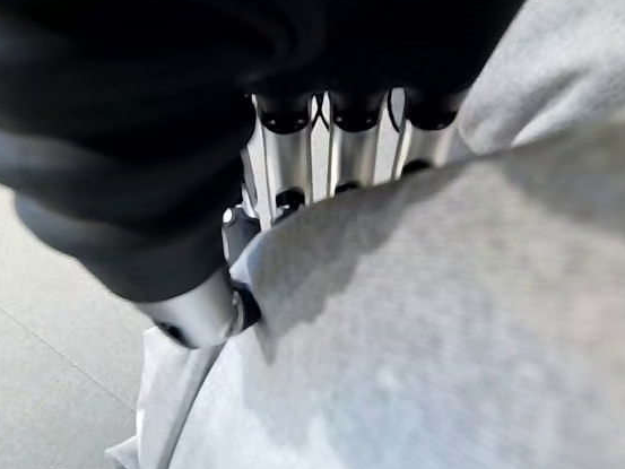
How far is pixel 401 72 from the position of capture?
0.246 feet

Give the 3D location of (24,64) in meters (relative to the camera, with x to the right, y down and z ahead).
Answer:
(-0.035, -0.021, 0.045)

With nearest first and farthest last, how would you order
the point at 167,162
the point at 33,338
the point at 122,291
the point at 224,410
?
the point at 167,162, the point at 122,291, the point at 224,410, the point at 33,338

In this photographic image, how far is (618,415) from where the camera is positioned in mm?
62

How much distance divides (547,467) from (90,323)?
75.3cm

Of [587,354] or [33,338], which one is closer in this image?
[587,354]

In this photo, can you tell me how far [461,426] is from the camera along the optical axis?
0.075m

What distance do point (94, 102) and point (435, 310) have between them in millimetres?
79

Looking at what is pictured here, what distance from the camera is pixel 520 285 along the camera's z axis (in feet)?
0.265

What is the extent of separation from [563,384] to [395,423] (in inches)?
1.41

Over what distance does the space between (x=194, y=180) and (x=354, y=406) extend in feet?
0.226

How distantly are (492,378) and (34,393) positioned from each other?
2.536 ft

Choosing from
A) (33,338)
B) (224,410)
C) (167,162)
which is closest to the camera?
(167,162)

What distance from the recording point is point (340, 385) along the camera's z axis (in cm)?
9.6

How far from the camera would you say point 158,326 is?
9.6 cm

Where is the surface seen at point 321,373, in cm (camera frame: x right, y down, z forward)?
(0.3, 4.1, 10.2)

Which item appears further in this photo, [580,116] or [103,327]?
[103,327]

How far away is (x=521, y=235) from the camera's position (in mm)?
82

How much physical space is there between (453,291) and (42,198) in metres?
0.086

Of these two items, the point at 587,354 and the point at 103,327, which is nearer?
the point at 587,354

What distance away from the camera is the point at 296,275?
11.5 cm

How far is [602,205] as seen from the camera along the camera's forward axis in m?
0.072

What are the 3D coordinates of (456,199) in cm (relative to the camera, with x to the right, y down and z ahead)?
(3.5, -0.8, 8.9)
